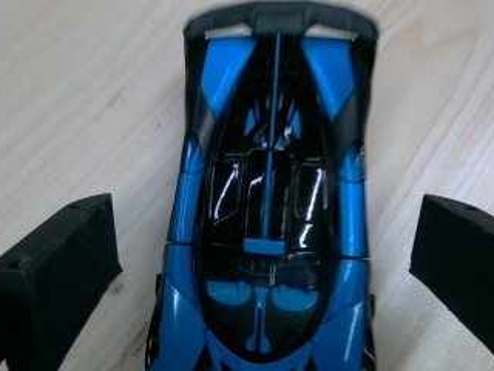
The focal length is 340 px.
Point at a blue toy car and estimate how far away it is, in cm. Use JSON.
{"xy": [263, 305], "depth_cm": 9.6}
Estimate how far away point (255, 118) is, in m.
0.109
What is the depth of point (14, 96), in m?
0.162
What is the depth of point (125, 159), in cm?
14.6
